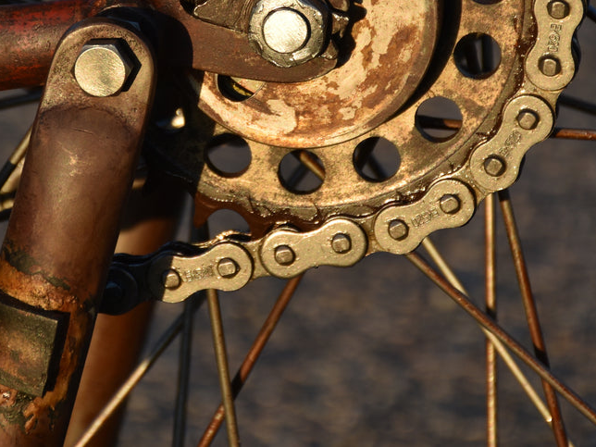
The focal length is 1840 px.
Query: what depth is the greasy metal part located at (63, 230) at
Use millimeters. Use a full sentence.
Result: Seen from the camera, the greasy metal part located at (63, 230) lies at a depth of 398 millimeters.
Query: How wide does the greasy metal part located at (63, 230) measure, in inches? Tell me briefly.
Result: The greasy metal part located at (63, 230) measures 0.9 inches across.
